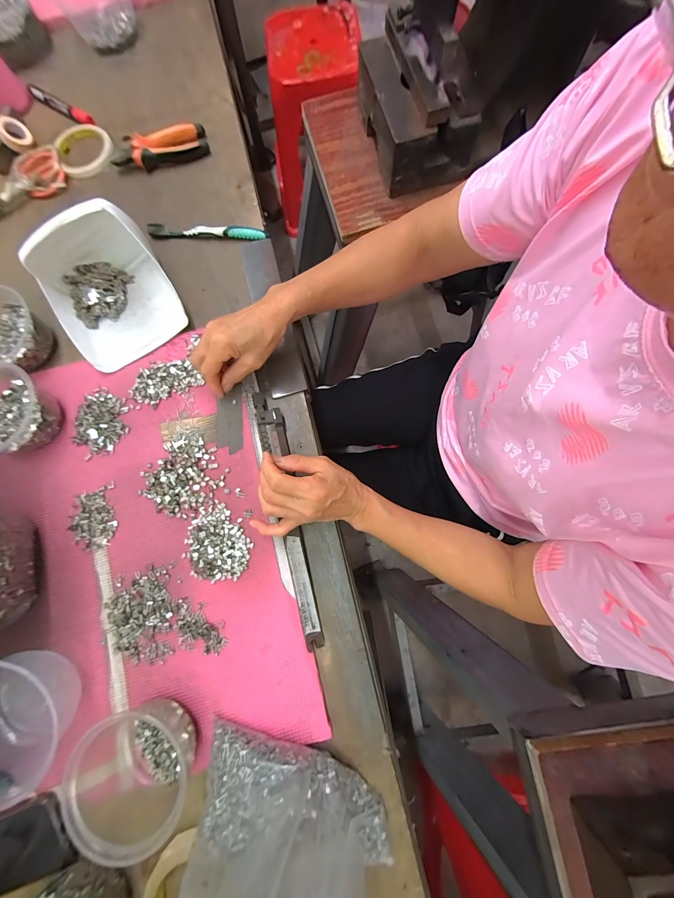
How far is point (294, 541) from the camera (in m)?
0.36
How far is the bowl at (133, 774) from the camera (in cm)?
30.2
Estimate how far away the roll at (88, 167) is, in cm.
49.8
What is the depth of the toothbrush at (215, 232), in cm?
45.5
